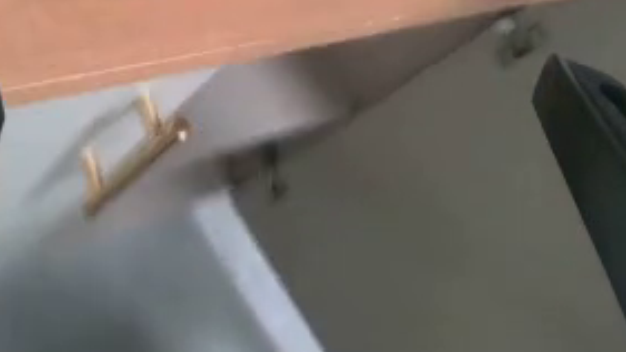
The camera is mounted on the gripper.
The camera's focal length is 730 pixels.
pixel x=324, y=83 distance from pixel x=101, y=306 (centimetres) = 49.8
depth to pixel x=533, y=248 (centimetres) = 61.7
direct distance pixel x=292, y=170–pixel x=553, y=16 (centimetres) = 31.6
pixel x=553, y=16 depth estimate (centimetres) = 52.6
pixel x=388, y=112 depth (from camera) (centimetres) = 65.0
